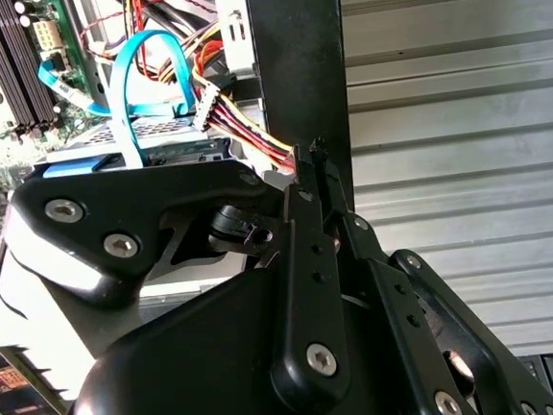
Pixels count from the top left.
Camera-to-disk @ 172,151 range (millimetres)?

200

How far into the scene is the spot at pixel 220,364, counting from the camera (millimetres)?

65

What distance is the spot at pixel 262,243 from the camera at (millimetres)?

117

Who's closer to the camera, the spot at pixel 117,299 or the spot at pixel 378,226?

spot at pixel 117,299

how far between the disk @ 172,151 and the spot at pixel 262,243
In millimetres, please.

105

Please report the distance between the lens and the spot at pixel 35,76. In millimetres, please.

305

Which one is farther, camera-wise: the spot at pixel 182,282 or the spot at pixel 160,52?

spot at pixel 160,52

Could you tell me how far apart the spot at pixel 160,52 and the spot at pixel 117,299 really are (millimetres)?

275

